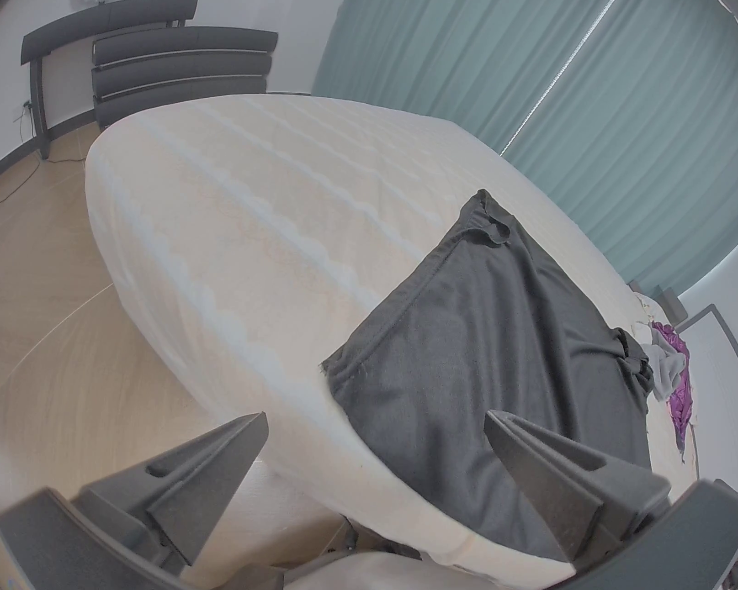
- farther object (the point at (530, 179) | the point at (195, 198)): The point at (530, 179).
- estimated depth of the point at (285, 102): 0.334 m.
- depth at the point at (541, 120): 1.016 m.
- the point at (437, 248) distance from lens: 0.220 m.
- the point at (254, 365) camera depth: 0.119 m.
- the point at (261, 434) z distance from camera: 0.088 m.
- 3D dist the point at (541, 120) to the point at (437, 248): 1.603 m.
